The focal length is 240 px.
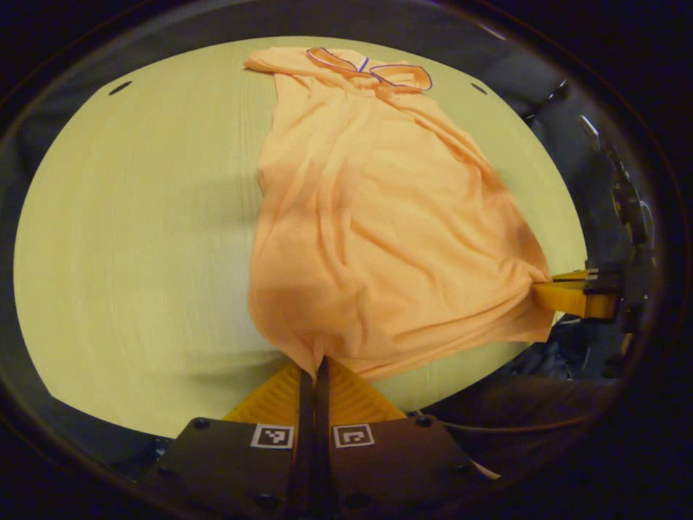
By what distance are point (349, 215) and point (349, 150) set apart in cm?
6.8

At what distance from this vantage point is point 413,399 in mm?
183

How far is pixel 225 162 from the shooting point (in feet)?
0.517

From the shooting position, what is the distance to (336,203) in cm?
17.0

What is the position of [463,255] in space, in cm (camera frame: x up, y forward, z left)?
(0.5, 19.7, -11.1)

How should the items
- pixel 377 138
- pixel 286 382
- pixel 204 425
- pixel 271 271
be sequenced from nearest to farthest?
pixel 204 425, pixel 286 382, pixel 271 271, pixel 377 138

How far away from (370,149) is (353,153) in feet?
0.064

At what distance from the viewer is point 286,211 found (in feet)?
0.512

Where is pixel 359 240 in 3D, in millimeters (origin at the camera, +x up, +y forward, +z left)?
(17, 174, -10)

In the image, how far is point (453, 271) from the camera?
0.633 ft

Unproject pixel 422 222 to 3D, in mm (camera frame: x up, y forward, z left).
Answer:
(37, 190, -66)

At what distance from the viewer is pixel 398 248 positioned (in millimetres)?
180

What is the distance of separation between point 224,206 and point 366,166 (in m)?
0.120

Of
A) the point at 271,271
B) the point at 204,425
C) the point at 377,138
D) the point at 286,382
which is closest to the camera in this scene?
the point at 204,425

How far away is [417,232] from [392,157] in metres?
0.081

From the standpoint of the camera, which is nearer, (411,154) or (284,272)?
(284,272)

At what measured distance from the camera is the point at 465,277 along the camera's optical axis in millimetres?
197

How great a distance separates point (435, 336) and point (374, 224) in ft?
0.388

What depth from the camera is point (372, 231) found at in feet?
0.579

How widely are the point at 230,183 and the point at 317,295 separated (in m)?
0.120

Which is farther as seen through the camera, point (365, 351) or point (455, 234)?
point (455, 234)

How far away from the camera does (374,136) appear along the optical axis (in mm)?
188

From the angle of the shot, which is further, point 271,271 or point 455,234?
point 455,234
